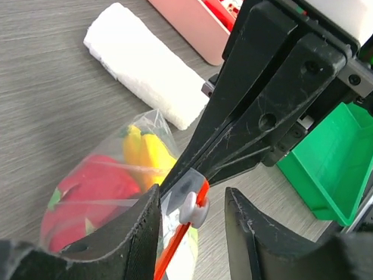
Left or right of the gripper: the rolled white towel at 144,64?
That's left.

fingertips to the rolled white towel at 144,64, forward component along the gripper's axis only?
Roughly 26.2cm ahead of the tips.

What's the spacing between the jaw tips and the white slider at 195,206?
The white slider at 195,206 is 1.1cm away.

